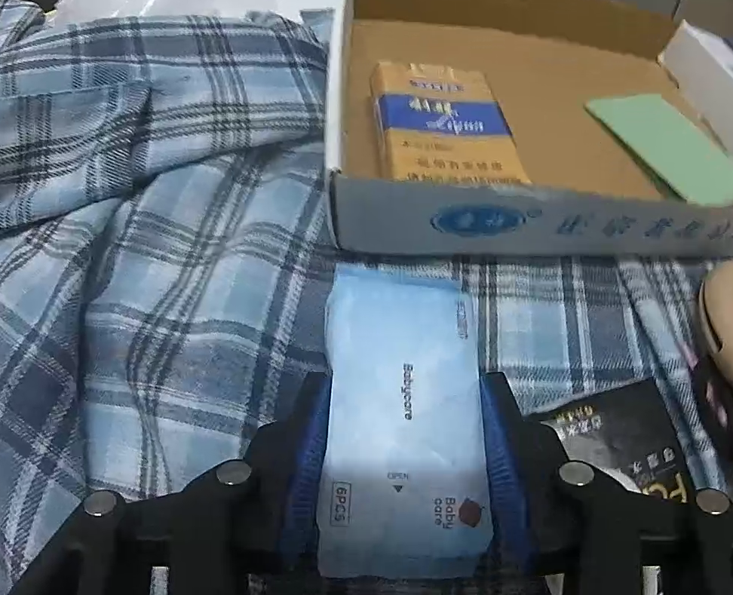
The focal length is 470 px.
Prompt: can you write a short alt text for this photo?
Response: a black gripper around a pale blue packet on plaid fabric, with an open cardboard box behind it.

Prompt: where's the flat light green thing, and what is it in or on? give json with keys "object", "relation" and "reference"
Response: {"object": "flat light green thing", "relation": "in", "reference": "open cardboard box"}

Prompt: Distance of the pale blue wipes pack located at 400,421 from the lens? Tell me briefly.
Response: Roughly 10.4 cm from the viewpoint.

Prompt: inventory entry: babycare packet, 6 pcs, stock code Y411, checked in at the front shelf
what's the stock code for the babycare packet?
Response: stock code Y411

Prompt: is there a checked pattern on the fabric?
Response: yes, the fabric has a checked pattern.

